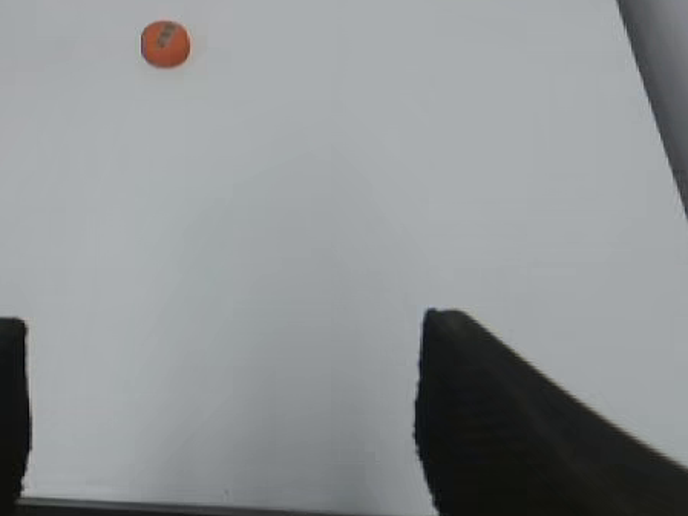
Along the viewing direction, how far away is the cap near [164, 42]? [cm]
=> approx. 44.7 cm
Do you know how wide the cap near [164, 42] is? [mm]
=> approx. 30 mm
